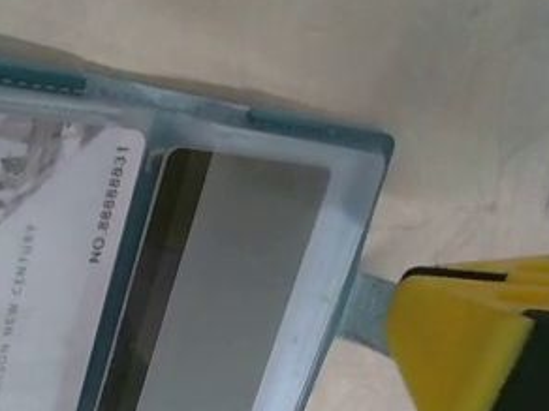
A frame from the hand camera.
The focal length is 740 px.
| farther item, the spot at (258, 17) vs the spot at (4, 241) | The spot at (258, 17). |
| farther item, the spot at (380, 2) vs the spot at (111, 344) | The spot at (380, 2). |
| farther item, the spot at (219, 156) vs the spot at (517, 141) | The spot at (517, 141). |
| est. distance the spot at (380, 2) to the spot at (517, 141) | 3.7 in. |
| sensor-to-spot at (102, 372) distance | 6.2 in. |
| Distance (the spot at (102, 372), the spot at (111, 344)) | 0.3 in. |
